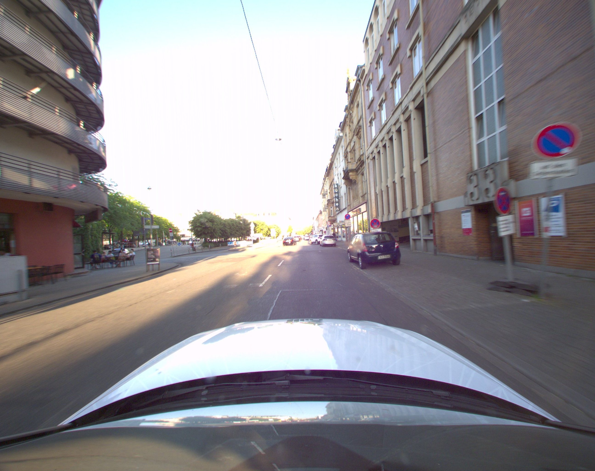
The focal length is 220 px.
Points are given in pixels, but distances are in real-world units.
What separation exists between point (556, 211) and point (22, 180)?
17850 mm

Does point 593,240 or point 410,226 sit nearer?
point 593,240

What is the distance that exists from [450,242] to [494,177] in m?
3.52

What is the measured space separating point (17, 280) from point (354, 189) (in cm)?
2751

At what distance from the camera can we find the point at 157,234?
63.5m

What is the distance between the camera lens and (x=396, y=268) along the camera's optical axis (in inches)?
347

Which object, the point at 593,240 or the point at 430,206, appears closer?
the point at 593,240

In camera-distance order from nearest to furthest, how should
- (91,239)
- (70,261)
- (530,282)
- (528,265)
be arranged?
(530,282) → (528,265) → (70,261) → (91,239)

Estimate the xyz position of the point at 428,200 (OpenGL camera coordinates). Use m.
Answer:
(6.77, 1.76, -11.88)

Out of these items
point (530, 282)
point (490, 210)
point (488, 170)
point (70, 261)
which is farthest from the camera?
point (70, 261)

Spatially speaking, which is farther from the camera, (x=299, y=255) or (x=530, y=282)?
(x=299, y=255)

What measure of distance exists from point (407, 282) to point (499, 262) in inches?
148

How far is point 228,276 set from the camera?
29.7 feet

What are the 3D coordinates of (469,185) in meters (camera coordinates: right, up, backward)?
(6.24, 1.79, -8.29)

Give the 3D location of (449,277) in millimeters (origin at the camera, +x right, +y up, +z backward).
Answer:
(4385, -1246, -6586)

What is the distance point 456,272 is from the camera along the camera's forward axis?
22.8 ft

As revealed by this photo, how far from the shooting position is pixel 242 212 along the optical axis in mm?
65107

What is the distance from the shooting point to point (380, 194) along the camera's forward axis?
61.9 feet

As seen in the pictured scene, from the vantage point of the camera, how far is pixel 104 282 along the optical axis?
9.40m

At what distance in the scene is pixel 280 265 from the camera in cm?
1152

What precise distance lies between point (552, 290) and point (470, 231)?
4.56 metres

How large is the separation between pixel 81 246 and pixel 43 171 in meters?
5.80

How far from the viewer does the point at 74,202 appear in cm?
1137
